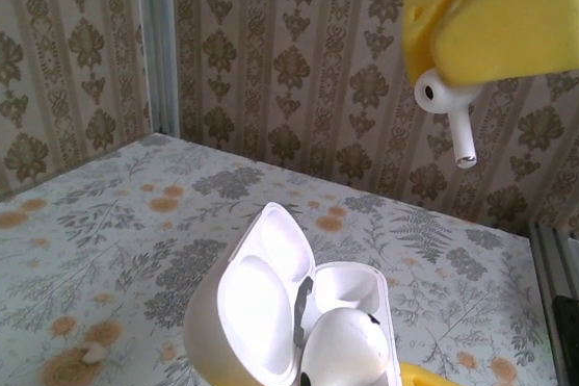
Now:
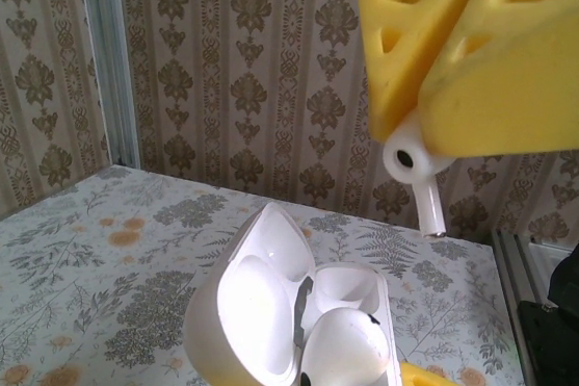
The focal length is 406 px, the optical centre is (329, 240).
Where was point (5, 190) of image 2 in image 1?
[54, 151]
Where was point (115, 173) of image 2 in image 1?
[156, 141]
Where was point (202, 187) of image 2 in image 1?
[239, 160]
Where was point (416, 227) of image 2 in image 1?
[451, 213]
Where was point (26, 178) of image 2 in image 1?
[73, 140]
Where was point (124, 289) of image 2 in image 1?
[163, 254]
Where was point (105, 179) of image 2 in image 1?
[146, 146]
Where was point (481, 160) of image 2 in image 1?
[525, 148]
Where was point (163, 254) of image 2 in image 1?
[201, 222]
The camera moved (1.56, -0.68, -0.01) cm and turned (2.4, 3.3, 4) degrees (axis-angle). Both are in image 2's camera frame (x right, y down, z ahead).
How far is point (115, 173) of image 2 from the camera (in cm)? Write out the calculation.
In image 1: (156, 141)
Lens distortion: small
With the camera's turn undone = (156, 141) rotated by (-2.4, -3.3, -4) degrees = (123, 170)
Parallax in x = 123 - 115 = 8 px, too small to triangulate
Estimated depth ≈ 73.5 cm
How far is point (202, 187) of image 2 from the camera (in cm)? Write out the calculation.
In image 1: (239, 160)
Lens distortion: small
With the camera's turn undone = (239, 160) rotated by (-2.4, -3.3, -4) degrees = (210, 184)
Parallax in x = 210 - 202 = 8 px, too small to triangulate
Estimated depth ≈ 72.6 cm
